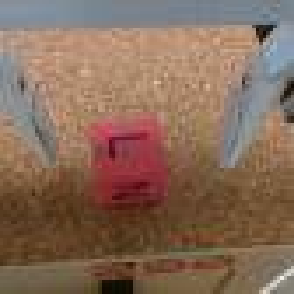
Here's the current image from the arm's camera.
The pink block measures 3 cm across.
